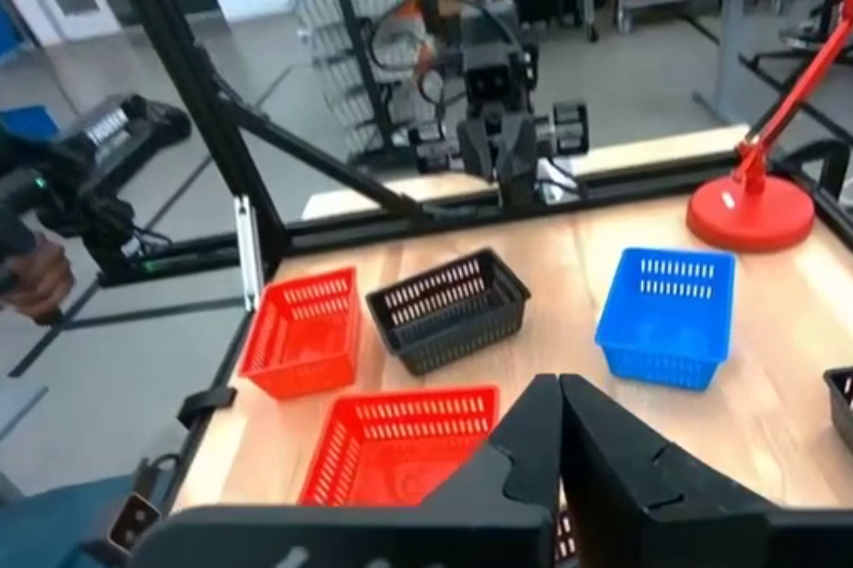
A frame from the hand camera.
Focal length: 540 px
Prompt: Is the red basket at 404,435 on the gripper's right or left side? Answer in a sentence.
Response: For the red basket at 404,435, it's left.

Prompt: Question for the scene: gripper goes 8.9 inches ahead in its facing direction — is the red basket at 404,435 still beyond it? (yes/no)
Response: Yes

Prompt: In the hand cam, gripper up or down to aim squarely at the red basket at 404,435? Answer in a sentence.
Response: Head down to aim at the red basket at 404,435.

